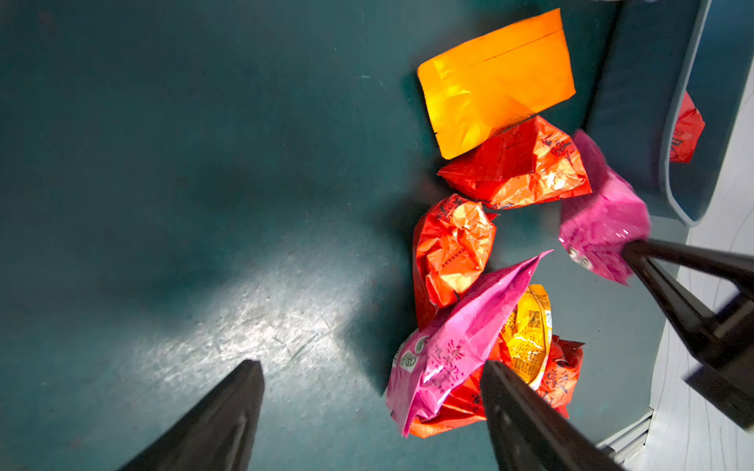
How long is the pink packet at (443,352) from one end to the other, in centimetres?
It comes to about 12.0 centimetres.
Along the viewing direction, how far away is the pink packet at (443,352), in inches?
The pink packet at (443,352) sits about 5.7 inches away.
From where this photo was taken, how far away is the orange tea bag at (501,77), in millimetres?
It's 163 millimetres away.
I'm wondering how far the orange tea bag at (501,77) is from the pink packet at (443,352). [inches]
Estimated: 6.2 inches.
